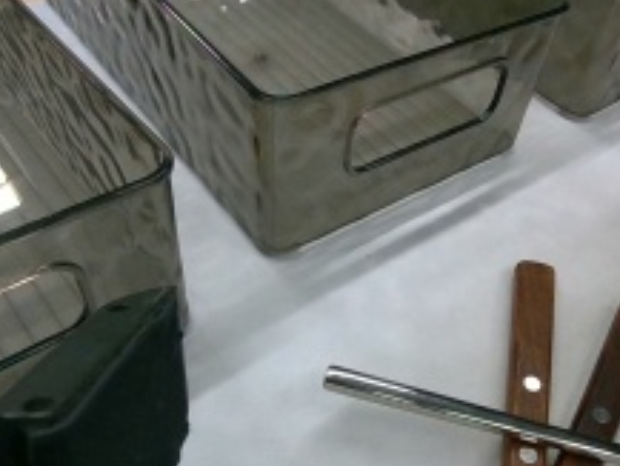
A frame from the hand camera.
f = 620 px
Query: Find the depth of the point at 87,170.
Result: 261 mm
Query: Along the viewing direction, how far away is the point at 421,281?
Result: 251 mm
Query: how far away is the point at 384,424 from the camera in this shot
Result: 206 mm
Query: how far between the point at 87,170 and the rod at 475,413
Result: 178 mm
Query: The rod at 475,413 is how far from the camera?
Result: 190 mm
